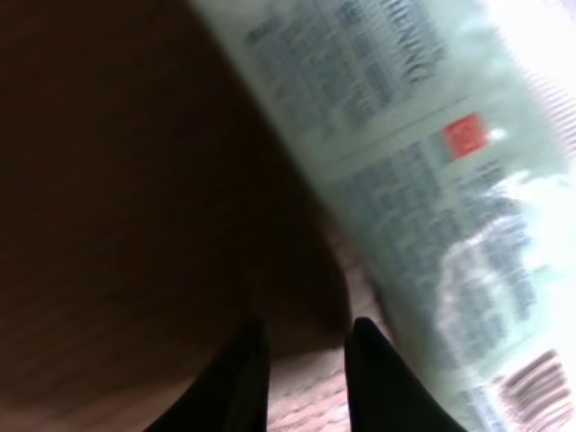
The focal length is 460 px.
Input: State the distance between the gripper fingertips and the mint-green soft packet @ (x=444, y=96).
[a] 88 millimetres [b] 200 millimetres [c] 58 millimetres [d] 132 millimetres
Output: c
